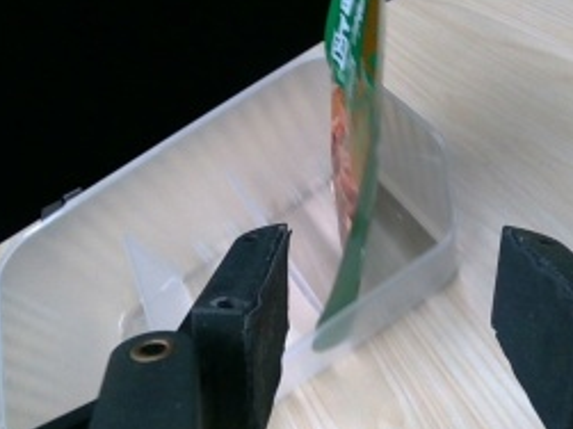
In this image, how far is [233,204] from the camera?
34.9 centimetres

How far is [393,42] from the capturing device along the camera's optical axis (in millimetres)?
441

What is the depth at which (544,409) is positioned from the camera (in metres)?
0.077

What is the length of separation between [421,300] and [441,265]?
3.0 cm

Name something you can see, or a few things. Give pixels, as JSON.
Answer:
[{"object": "clear container", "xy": [76, 295]}, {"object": "green snack bag", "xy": [352, 124]}]

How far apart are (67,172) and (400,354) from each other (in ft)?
2.884

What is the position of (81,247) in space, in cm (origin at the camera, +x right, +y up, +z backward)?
(-12.7, -2.1, -32.4)

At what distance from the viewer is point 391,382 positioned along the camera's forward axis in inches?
10.26

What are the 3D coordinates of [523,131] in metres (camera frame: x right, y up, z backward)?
(0.162, 0.057, -0.324)

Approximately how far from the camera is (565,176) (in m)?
0.290

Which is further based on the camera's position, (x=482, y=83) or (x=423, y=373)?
(x=482, y=83)

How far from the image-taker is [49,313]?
1.015 feet

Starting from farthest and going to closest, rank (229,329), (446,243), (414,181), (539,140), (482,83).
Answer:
(482,83)
(539,140)
(414,181)
(446,243)
(229,329)

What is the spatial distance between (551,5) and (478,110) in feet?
0.420

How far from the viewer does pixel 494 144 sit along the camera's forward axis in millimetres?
327

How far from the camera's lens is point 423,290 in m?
0.268

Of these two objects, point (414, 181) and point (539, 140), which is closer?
point (414, 181)

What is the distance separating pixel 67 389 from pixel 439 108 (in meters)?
0.307
